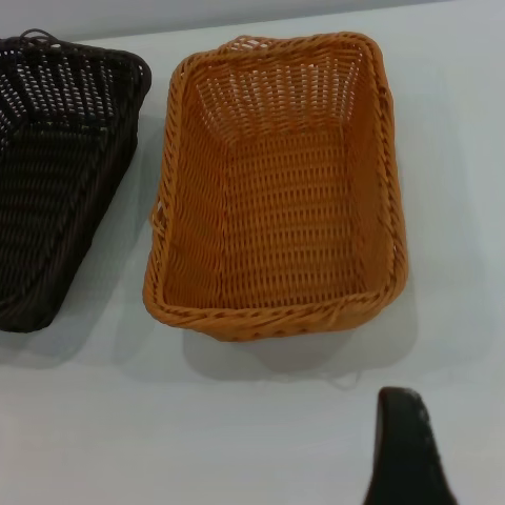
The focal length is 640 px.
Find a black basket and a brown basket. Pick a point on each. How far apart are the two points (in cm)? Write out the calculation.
Black basket: at (37, 179), depth ≈ 65.2 cm
Brown basket: at (279, 201), depth ≈ 58.7 cm
Difference across the image ≈ 24.6 cm
Depth difference = 65.2 - 58.7 = 6.5 cm
Total distance = √(difference across the image² + depth difference²) = √(24.6² + 6.5²) = 25.4 cm
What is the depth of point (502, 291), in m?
0.513
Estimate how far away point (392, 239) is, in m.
0.461
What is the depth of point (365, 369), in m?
0.499
